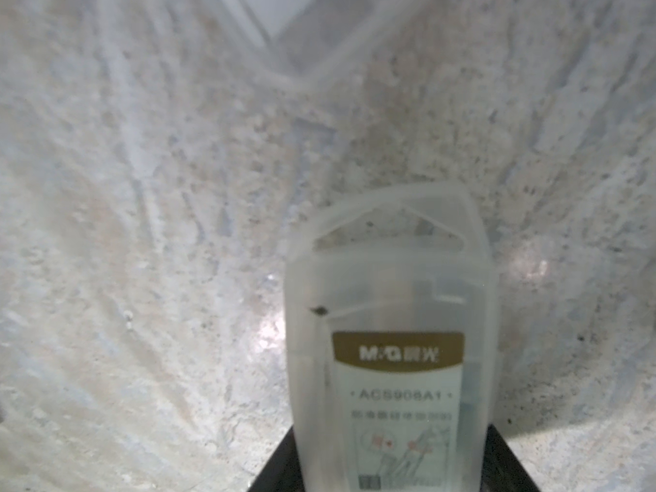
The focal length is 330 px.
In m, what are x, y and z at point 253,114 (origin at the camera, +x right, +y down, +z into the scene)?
(-0.014, -0.025, 0.071)

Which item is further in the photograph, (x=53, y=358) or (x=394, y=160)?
(x=53, y=358)

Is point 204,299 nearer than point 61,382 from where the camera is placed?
Yes

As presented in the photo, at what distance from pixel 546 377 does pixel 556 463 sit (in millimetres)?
33

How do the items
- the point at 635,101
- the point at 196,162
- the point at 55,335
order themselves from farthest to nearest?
the point at 55,335, the point at 196,162, the point at 635,101

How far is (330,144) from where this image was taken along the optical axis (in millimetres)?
69

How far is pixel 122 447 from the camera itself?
0.12 meters

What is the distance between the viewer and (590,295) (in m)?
0.07

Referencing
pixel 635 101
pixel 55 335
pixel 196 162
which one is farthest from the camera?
pixel 55 335

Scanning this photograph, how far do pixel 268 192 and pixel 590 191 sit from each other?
0.07 meters

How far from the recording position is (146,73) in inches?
2.85

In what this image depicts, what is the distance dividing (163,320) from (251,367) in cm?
2.6

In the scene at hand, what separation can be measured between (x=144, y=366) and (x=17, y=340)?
0.117 ft

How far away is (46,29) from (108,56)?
1.1 cm

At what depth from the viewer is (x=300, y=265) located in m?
0.08

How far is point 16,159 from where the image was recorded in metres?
0.09

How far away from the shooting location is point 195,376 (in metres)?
0.10

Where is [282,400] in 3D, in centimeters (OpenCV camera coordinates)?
(-1.3, 4.4, 10.1)

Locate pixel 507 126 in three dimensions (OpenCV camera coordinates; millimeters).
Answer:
(36, -22, 60)

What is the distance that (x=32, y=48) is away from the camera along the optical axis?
0.07 metres

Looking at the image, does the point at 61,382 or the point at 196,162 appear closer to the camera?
the point at 196,162

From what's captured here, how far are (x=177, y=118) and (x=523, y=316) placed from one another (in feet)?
0.29

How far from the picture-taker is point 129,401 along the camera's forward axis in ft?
0.37
